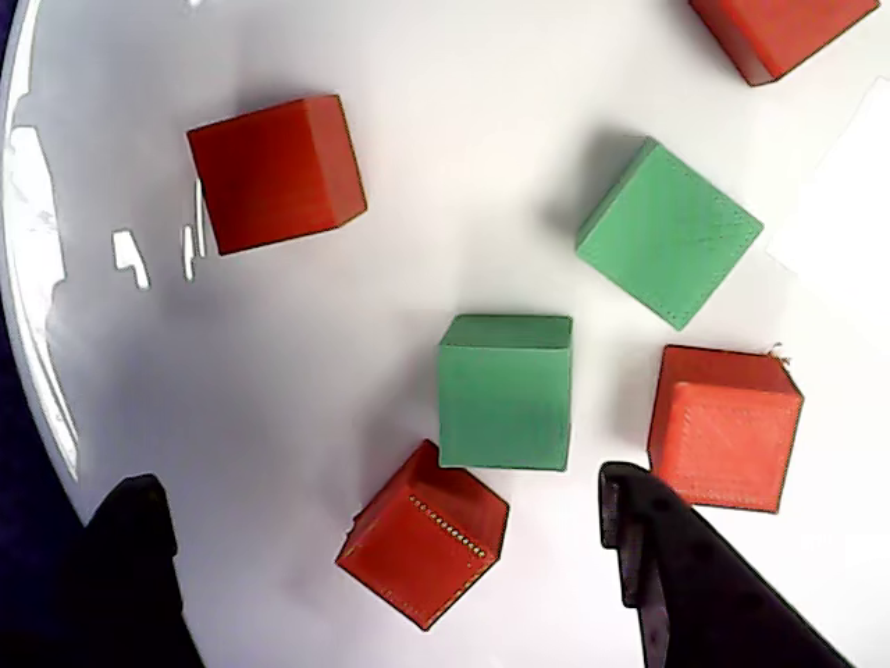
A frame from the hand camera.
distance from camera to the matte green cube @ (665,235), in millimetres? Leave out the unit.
118
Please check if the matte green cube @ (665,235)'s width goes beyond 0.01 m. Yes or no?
Yes.
